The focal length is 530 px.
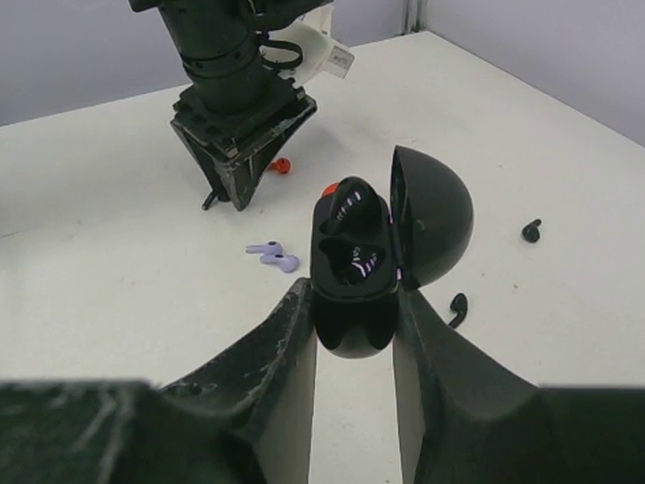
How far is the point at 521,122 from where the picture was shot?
62.2cm

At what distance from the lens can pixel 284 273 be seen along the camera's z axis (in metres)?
0.441

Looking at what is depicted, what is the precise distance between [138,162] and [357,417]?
0.363 m

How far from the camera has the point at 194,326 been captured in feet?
1.323

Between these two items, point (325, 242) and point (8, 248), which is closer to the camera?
point (325, 242)

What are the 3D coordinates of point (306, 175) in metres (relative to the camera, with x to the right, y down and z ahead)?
(-0.016, -0.068, 0.543)

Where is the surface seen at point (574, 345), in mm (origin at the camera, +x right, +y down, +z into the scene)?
(186, 77, 380)

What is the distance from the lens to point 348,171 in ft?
1.799

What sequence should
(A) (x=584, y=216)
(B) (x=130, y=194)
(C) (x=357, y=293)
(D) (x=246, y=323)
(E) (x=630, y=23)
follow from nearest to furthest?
(C) (x=357, y=293), (D) (x=246, y=323), (A) (x=584, y=216), (B) (x=130, y=194), (E) (x=630, y=23)

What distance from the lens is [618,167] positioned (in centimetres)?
55.1

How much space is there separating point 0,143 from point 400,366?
0.612 m

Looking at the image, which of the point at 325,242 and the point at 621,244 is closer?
the point at 325,242

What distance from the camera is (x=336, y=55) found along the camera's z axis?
462mm

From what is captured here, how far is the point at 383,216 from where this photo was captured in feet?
0.398

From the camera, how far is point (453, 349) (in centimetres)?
9.4

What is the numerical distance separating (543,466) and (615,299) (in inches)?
17.10

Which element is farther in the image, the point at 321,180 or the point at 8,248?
the point at 321,180

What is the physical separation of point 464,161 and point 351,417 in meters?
0.323

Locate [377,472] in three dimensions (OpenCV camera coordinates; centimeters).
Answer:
(3.3, 13.8, 31.8)

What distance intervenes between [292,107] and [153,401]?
42.4cm

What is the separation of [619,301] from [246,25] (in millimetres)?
359

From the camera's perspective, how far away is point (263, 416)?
0.064 meters

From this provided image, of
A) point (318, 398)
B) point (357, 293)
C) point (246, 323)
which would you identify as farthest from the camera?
point (246, 323)
